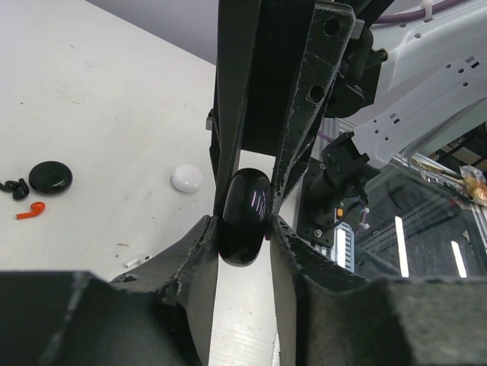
what's the forward distance to the glossy black round plastic puck at pixel (49,178) from the fingertips along the gripper's pointing direction
Answer in centimetres. Return JSON.
=> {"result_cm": 16.8}
Is the glossy black round plastic puck at pixel (49,178) located on the left relative to the gripper in this image? Return JSON.
=> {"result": true}
